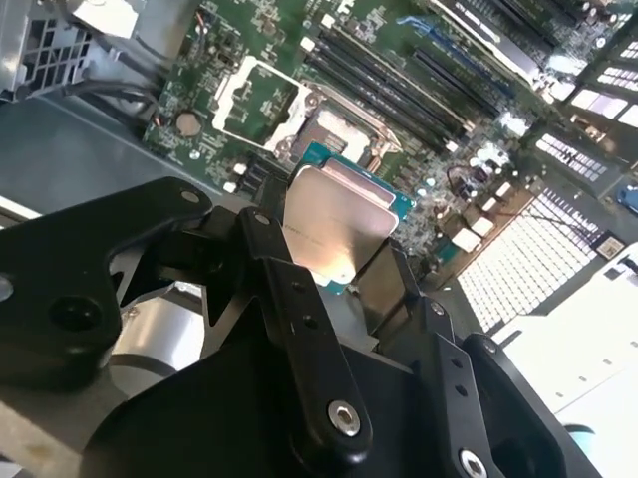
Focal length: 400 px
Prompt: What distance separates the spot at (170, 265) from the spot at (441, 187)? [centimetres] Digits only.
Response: 30.9

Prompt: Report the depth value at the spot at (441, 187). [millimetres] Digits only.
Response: 364

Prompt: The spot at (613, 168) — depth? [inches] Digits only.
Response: 10.0

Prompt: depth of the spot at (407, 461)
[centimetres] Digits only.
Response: 6.7

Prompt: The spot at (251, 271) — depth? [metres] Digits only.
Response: 0.092

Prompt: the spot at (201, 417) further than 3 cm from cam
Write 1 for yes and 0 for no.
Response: 1

